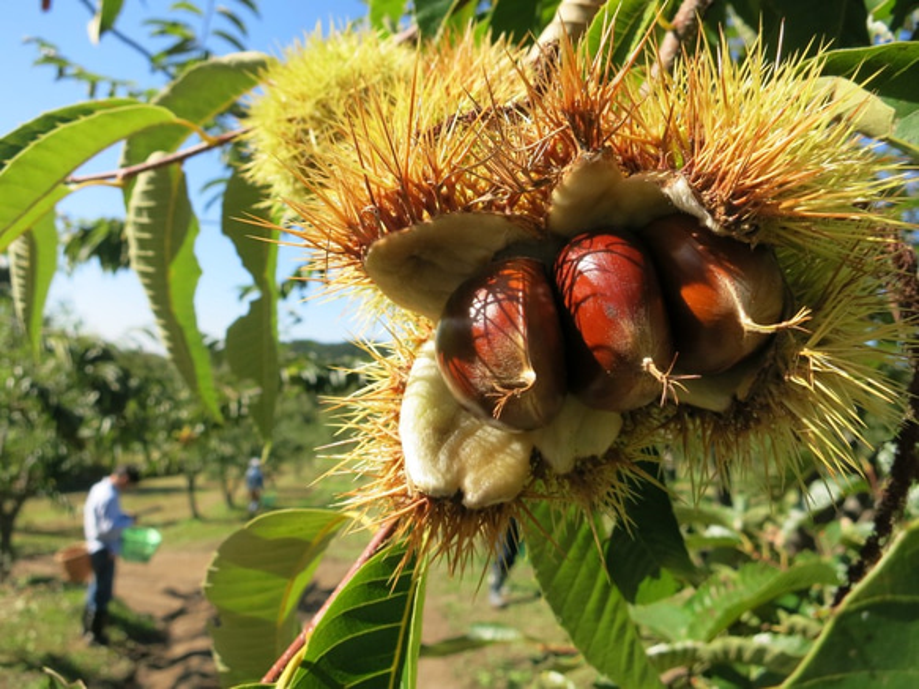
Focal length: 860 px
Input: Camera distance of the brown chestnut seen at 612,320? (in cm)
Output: 14
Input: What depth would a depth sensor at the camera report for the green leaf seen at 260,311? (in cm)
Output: 25
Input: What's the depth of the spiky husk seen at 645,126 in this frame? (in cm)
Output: 14
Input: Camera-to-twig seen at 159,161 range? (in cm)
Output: 24
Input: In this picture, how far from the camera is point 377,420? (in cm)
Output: 16
